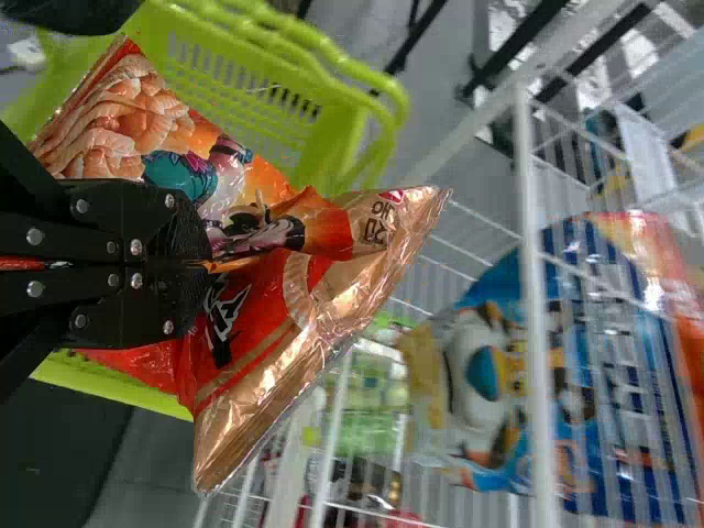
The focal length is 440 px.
the spot at <550, 279> depth from viewpoint ... 42.1 cm
distance the spot at <475, 389> to the spot at <585, 389> ... 10.1 cm
the spot at <550, 279> / the spot at <680, 497> distance ... 19.6 cm
the spot at <475, 389> distance from lens ... 43.1 cm
the spot at <427, 421> distance from lens ... 46.1 cm
range to the spot at <355, 374> ... 71.3 cm
